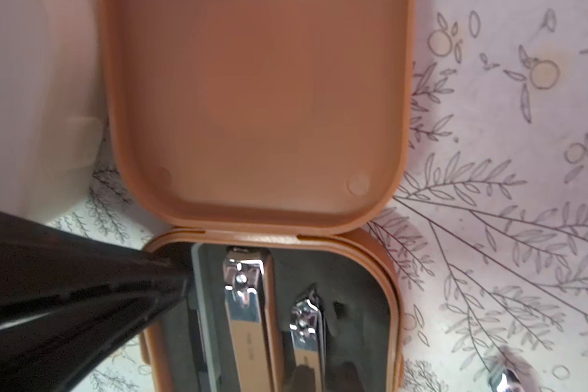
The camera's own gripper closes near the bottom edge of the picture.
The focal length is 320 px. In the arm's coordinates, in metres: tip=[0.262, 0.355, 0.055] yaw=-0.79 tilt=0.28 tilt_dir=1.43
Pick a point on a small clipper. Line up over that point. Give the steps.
Small clipper: at (307, 319)
Going straight down, the gripper lands at: (339, 322)
Gap right in the image ~ -0.012 m
Gap up in the image ~ 0.001 m
Image right, in the arm's axes = (cos(yaw), sin(yaw)) = (cos(-0.79), sin(-0.79)) = (0.704, -0.710)
Image up, in the arm's axes = (-sin(yaw), cos(yaw)) = (0.710, 0.704)
Move = gap right * image right + gap up * image up = -0.012 * (0.704, -0.710) + 0.001 * (0.710, 0.704) = (-0.008, 0.009) m
Goal = tip + move = (0.262, 0.355) + (-0.008, 0.009) = (0.254, 0.364) m
Length of the move = sqrt((-0.008)**2 + 0.009**2) = 0.012 m
Lined up to begin with (within 0.02 m)? 0.012 < 0.02, so yes
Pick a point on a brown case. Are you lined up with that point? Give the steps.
Brown case: at (257, 34)
Going straight down, the gripper lands at: (339, 322)
Gap right in the image ~ -0.029 m
Gap up in the image ~ 0.098 m
Image right, in the arm's axes = (cos(yaw), sin(yaw)) = (cos(-0.79), sin(-0.79)) = (0.704, -0.710)
Image up, in the arm's axes = (-sin(yaw), cos(yaw)) = (0.710, 0.704)
Move = gap right * image right + gap up * image up = -0.029 * (0.704, -0.710) + 0.098 * (0.710, 0.704) = (0.049, 0.090) m
Goal = tip + move = (0.262, 0.355) + (0.049, 0.090) = (0.311, 0.445) m
Length of the move = sqrt(0.049**2 + 0.090**2) = 0.102 m
Lined up (within 0.02 m)? 0.102 >= 0.02, so no
